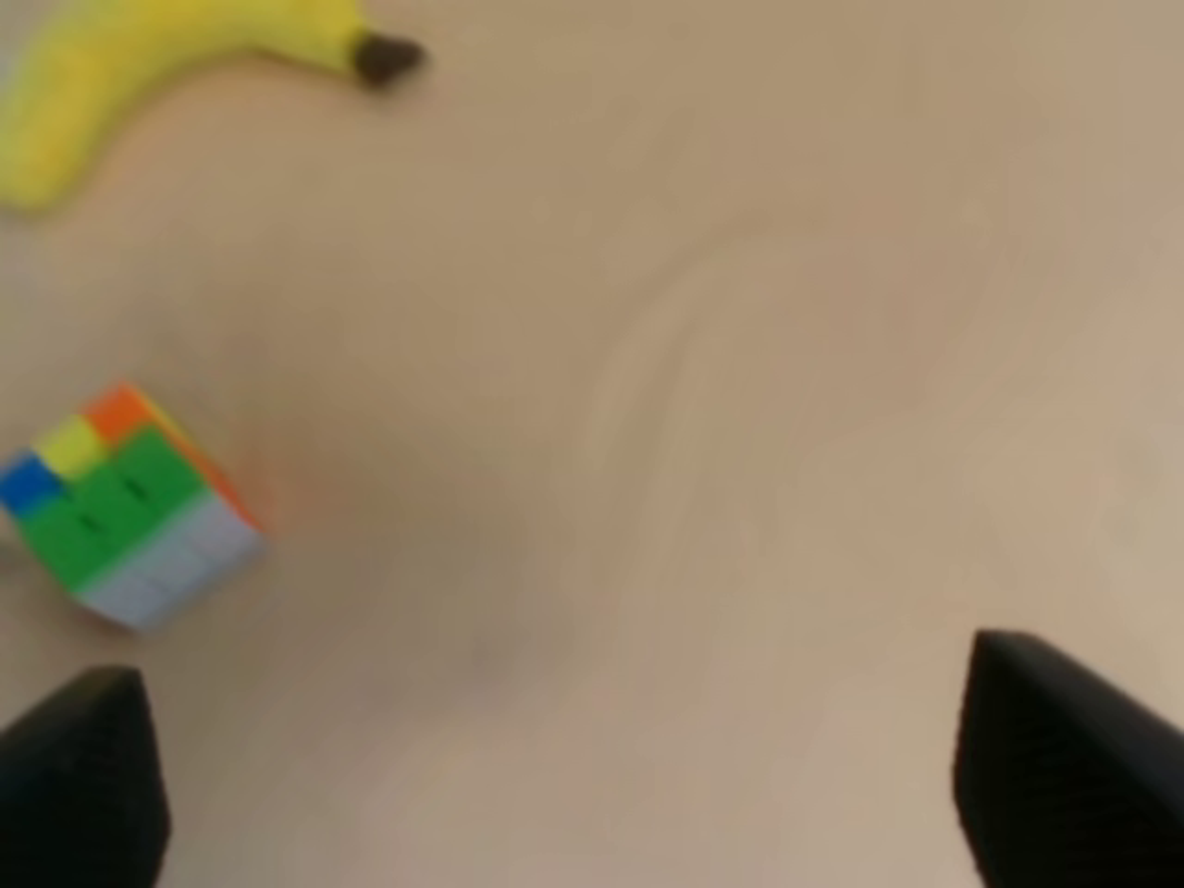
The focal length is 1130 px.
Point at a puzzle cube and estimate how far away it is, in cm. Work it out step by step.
Pixel: (121, 509)
Endpoints: (63, 422), (188, 598)
Size in the image = sqrt((188 - 63)^2 + (598 - 422)^2) = 216 px
Physical size ≈ 7.5 cm
Distance = focal length * physical size / size in the image = 1130 * 7.5 / 216 = 39.2 cm
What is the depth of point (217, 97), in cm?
48.9
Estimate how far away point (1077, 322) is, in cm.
44.1
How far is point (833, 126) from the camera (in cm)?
47.4
